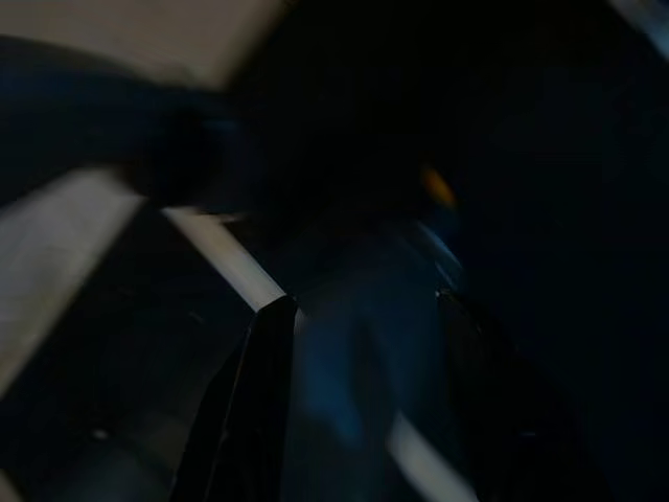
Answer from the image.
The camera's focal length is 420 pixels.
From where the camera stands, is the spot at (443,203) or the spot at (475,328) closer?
spot at (475,328)
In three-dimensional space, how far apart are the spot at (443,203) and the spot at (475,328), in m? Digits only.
0.510
